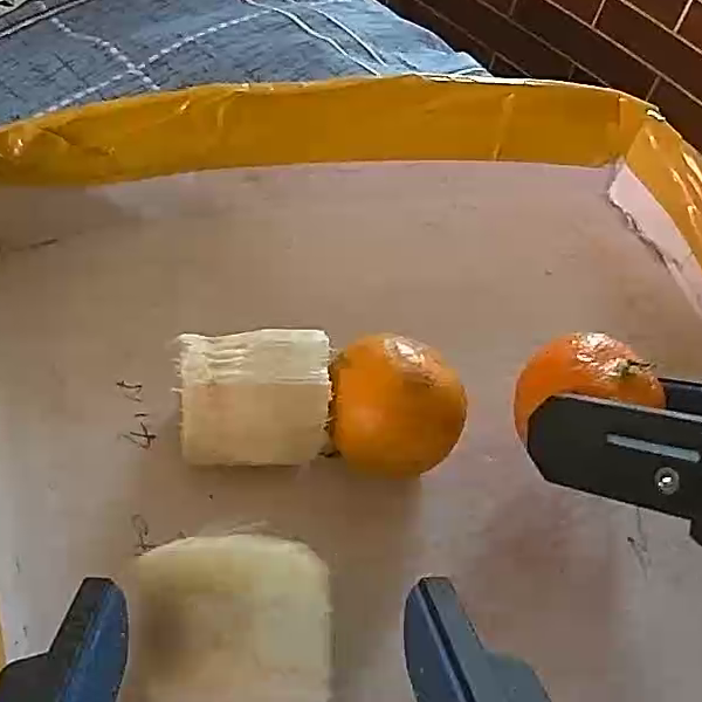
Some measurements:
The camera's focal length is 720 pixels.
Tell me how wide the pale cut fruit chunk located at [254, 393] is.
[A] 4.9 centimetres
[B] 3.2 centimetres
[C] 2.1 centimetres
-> B
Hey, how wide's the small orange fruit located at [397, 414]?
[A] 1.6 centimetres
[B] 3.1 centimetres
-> B
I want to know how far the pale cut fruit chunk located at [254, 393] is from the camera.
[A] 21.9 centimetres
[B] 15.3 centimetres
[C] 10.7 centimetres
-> B
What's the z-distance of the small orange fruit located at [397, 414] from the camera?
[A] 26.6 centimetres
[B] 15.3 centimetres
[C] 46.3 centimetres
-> B
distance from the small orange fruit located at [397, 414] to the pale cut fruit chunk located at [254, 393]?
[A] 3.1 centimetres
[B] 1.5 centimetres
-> A
